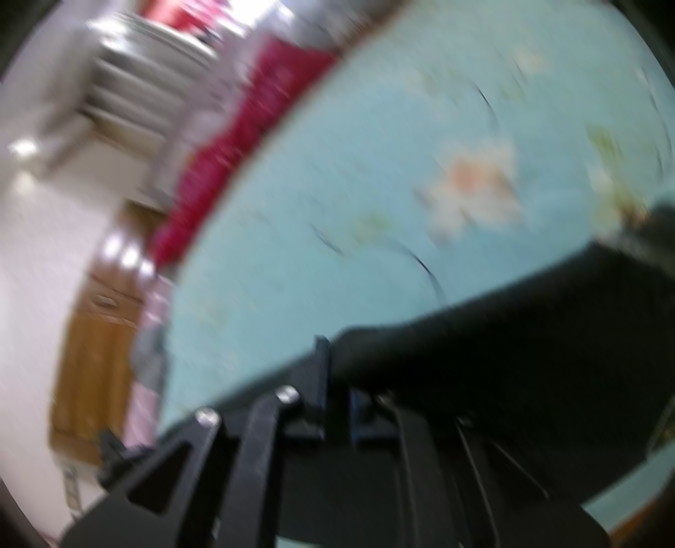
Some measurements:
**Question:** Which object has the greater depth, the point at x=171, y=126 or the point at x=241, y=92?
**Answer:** The point at x=171, y=126

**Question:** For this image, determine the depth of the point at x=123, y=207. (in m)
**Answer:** 1.44 m

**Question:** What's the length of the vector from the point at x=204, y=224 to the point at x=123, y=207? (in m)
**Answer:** 1.15 m

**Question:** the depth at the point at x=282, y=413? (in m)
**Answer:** 0.07 m

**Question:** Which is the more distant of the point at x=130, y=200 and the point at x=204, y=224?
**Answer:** The point at x=130, y=200

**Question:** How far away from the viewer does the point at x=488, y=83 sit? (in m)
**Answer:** 0.20 m

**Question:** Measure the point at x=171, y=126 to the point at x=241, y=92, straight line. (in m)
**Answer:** 0.98 m

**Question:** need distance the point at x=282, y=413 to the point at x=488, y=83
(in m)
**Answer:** 0.35 m

